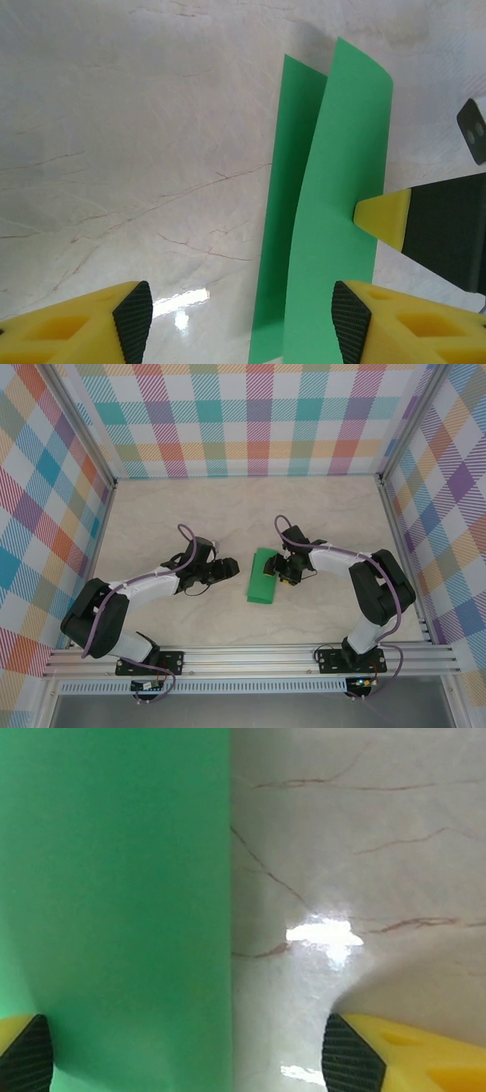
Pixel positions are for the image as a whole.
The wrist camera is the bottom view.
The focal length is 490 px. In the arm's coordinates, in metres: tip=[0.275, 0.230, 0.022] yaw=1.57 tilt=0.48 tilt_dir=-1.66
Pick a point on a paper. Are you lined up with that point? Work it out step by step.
Paper: at (37, 780)
Spot straight below the gripper: (205, 1010)
Offset right in the picture ≈ -0.034 m
Offset up in the picture ≈ 0.045 m
Picture right, in the arm's axes = (cos(yaw), sin(yaw)) = (cos(1.57), sin(1.57)) = (0.001, 1.000)
Picture up, in the arm's axes = (-sin(yaw), cos(yaw)) = (-1.000, 0.001)
Move = offset right · picture right + offset up · picture up = -0.034 · (0.001, 1.000) + 0.045 · (-1.000, 0.001) = (-0.045, -0.034) m
Target = tip + move = (0.275, 0.230) + (-0.045, -0.034) = (0.230, 0.196) m
Length of the move = √((-0.045)² + (-0.034)²) = 0.056 m
Lined up (within 0.02 m)? 0.056 ≥ 0.02, so no
